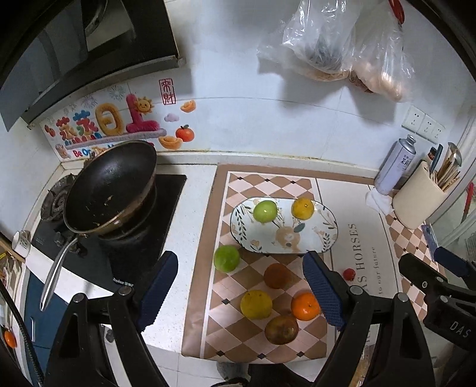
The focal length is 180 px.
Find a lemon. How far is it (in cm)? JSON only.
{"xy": [303, 207], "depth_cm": 42.4}
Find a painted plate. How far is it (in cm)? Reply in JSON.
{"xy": [288, 234], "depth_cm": 43.8}
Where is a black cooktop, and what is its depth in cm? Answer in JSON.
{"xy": [111, 263], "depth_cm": 37.7}
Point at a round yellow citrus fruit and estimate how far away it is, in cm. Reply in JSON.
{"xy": [256, 304], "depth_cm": 29.6}
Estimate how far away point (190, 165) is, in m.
0.605
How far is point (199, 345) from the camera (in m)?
0.283
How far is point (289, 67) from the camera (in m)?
0.316
